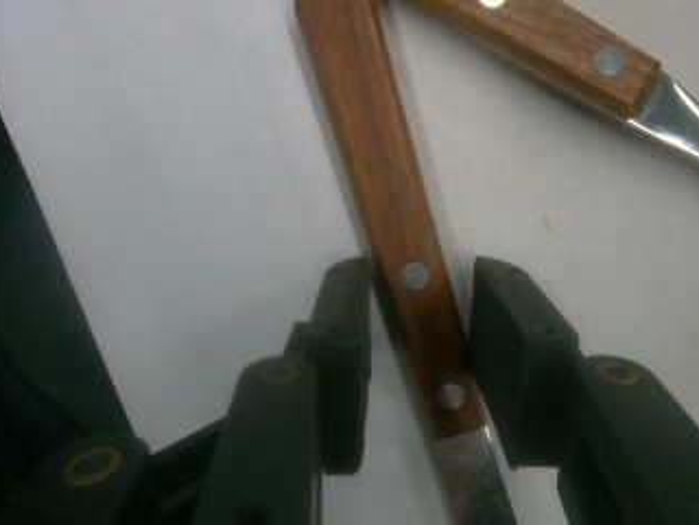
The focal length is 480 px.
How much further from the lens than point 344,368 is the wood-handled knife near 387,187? By about 3.0 cm.
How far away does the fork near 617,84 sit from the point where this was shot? That's 9.1 cm.
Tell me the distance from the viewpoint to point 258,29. I'd estimate 10.6 cm.
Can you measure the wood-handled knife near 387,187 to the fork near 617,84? Straight line: 5.0 cm.
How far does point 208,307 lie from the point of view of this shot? It's about 11.3 cm away.
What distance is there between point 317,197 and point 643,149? About 7.6 cm, straight-line.
